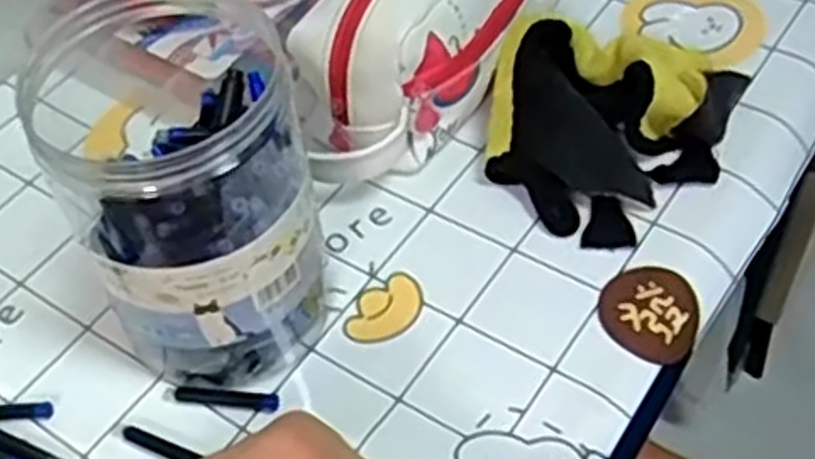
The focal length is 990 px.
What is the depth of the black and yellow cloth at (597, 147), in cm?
49.8
